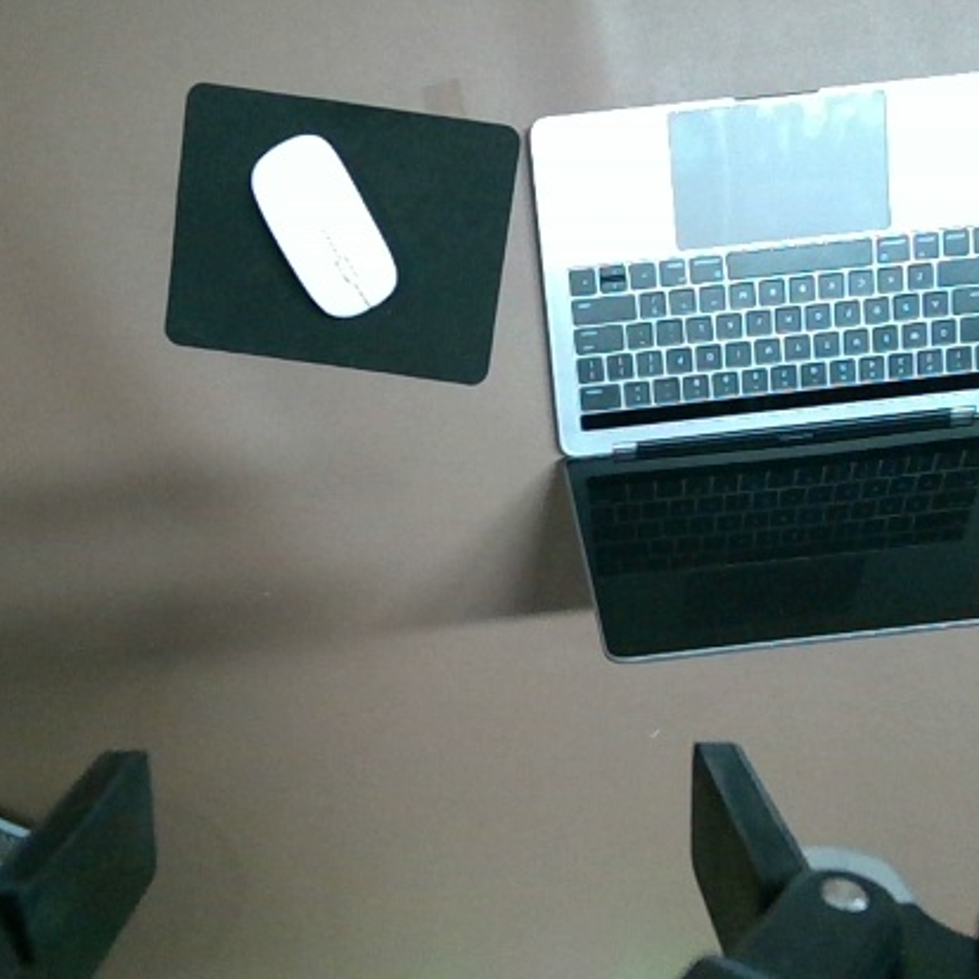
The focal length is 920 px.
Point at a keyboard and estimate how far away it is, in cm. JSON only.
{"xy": [868, 316], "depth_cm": 58.3}
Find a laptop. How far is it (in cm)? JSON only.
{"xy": [785, 273], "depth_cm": 57.8}
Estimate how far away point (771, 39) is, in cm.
55.9
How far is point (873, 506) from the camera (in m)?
0.508
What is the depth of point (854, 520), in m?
0.496
